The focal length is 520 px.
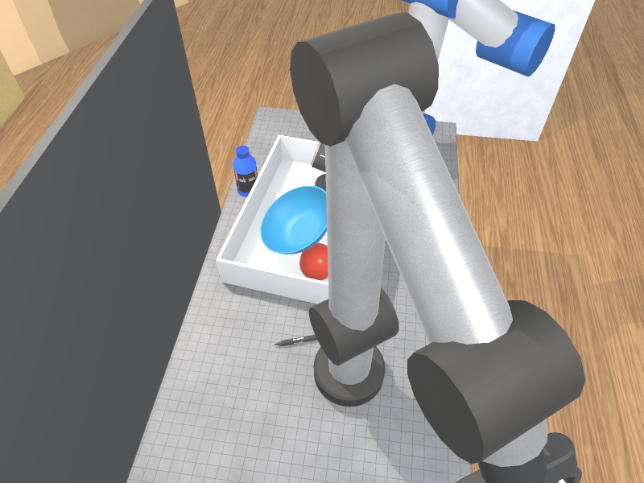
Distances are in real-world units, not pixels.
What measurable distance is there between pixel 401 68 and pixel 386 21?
0.051 metres

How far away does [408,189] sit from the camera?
0.438 metres

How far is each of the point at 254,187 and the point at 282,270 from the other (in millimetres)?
199

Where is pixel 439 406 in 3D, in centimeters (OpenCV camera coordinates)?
(9.7, 13.6, 42.9)

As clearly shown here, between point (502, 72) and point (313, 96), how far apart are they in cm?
207.8

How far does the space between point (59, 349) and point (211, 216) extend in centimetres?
86.5

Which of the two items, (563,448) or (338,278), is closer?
(563,448)

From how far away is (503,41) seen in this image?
105.2 centimetres

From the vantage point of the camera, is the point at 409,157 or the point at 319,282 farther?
the point at 319,282

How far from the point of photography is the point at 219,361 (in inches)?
38.24

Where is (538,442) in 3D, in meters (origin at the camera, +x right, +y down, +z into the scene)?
(0.183, 0.170, 0.440)

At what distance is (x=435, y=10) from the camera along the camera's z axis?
40.15 inches

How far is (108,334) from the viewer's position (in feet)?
3.661

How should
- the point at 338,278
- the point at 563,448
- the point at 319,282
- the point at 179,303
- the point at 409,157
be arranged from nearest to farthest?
the point at 409,157
the point at 563,448
the point at 338,278
the point at 319,282
the point at 179,303

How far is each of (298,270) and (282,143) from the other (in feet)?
1.165

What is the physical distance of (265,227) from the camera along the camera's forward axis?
1.089 m

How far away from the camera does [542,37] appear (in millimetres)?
1026

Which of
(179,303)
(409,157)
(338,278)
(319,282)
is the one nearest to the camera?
(409,157)

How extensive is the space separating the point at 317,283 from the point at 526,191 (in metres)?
1.658

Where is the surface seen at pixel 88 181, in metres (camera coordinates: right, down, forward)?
(-0.439, -0.113, 0.978)

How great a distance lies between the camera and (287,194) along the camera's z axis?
3.626 feet

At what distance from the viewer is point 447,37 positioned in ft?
7.248

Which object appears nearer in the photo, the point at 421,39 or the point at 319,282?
the point at 421,39
